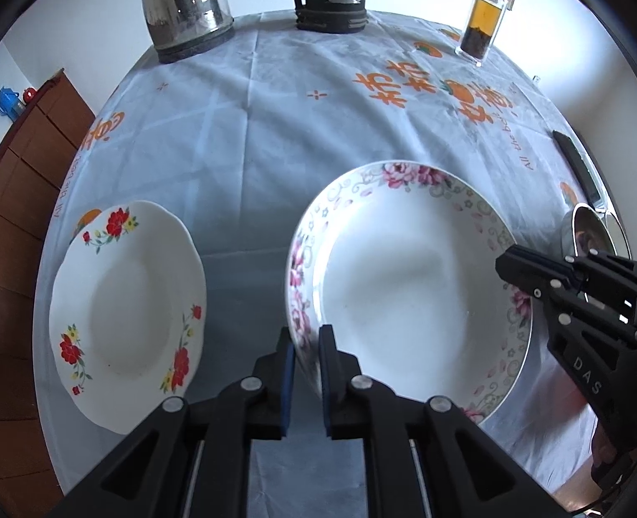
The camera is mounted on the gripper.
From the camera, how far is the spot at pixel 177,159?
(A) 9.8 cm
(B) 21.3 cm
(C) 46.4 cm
B
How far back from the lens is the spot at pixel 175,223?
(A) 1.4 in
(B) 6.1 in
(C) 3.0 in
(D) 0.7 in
B
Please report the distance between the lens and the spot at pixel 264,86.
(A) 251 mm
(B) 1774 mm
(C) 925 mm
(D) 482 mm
A
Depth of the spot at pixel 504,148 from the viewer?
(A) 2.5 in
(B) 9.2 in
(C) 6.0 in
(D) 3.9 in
B
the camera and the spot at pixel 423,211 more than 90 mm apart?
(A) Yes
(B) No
A
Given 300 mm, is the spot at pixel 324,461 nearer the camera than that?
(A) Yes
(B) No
A
